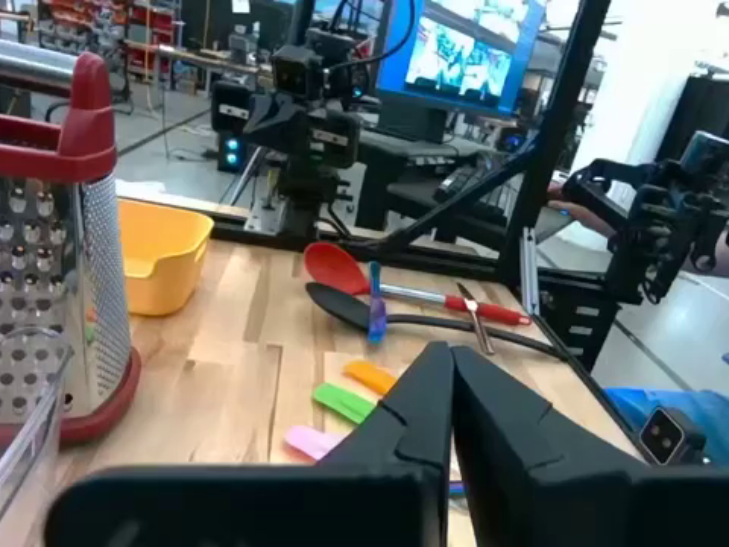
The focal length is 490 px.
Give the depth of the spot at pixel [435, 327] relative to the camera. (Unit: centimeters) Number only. 51.5
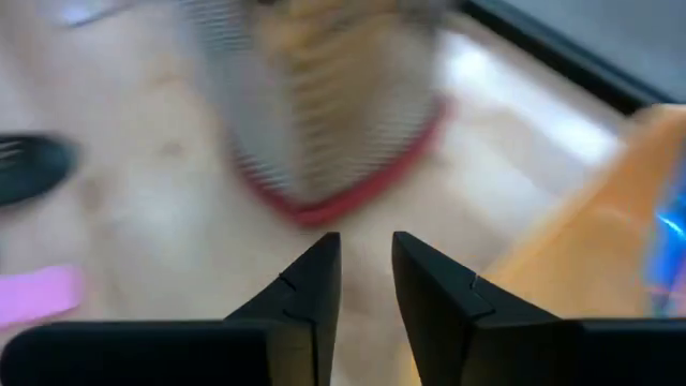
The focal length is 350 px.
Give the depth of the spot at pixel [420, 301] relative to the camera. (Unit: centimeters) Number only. 8.1
